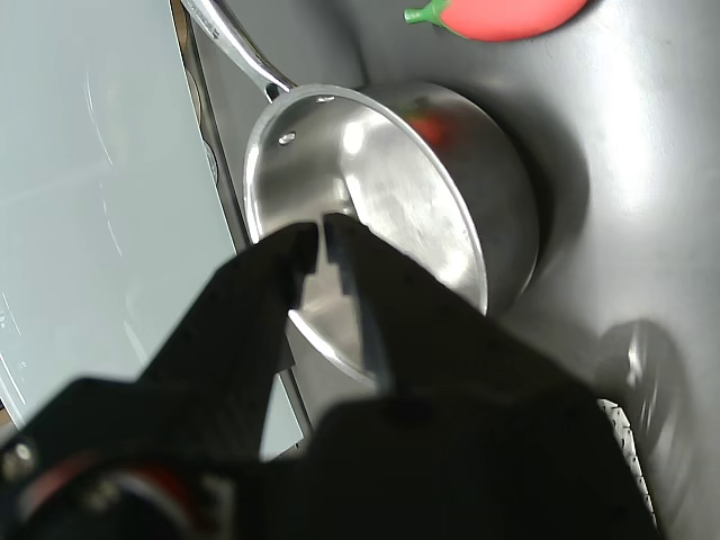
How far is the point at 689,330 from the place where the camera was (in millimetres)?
250

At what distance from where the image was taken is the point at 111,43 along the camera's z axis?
0.48m

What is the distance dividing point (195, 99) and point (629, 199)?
1.683 feet

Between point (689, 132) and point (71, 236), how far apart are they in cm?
60.4

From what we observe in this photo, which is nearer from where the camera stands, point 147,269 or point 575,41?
point 575,41

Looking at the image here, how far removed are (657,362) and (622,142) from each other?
15.3 cm

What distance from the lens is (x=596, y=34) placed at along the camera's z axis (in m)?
0.22

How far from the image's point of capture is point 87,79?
47.4cm

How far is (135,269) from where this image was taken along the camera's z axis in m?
0.56

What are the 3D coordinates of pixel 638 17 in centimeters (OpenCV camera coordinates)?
(16.6, -14.7, 19.9)

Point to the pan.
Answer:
[496,203]

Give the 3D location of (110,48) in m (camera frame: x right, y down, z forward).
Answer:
(-0.293, -0.277, 0.482)

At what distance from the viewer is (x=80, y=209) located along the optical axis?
505mm

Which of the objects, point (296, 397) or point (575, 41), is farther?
point (296, 397)

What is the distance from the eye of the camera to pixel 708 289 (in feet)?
0.76

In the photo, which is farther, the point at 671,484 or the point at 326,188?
the point at 326,188

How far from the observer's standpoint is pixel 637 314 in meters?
0.28

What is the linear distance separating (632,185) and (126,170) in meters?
0.53
